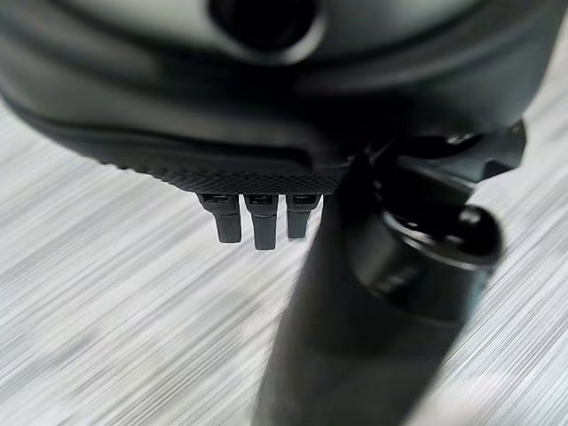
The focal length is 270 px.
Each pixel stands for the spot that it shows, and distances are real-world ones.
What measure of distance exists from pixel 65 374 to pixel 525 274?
3.015ft

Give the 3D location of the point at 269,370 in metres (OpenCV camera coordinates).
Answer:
(-0.015, 0.082, 0.151)

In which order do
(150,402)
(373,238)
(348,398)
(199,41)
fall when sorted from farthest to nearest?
(150,402)
(348,398)
(373,238)
(199,41)

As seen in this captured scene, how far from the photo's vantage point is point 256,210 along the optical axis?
0.123 metres

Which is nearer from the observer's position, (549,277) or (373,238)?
(373,238)

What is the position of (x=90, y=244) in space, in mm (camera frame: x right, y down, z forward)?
(-399, 42, 528)

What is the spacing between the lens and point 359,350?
0.364 feet

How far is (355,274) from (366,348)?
0.034m

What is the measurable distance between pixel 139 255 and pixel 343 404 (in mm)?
520

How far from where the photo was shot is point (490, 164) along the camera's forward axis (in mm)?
64

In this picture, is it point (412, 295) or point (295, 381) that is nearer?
point (412, 295)

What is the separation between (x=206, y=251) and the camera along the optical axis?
537 mm

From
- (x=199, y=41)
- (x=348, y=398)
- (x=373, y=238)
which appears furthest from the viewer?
(x=348, y=398)

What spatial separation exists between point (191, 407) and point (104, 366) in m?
0.179

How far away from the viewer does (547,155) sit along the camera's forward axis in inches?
23.14

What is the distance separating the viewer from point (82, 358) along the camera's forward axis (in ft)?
1.652

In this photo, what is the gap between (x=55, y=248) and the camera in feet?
1.718

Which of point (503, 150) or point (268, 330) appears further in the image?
point (268, 330)

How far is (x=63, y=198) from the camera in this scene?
534 millimetres

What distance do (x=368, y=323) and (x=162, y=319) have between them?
0.524 metres

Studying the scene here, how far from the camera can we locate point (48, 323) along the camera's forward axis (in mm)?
508

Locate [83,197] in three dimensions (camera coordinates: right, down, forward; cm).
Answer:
(-42.0, -5.1, 53.7)

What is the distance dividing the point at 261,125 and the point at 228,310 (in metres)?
0.521
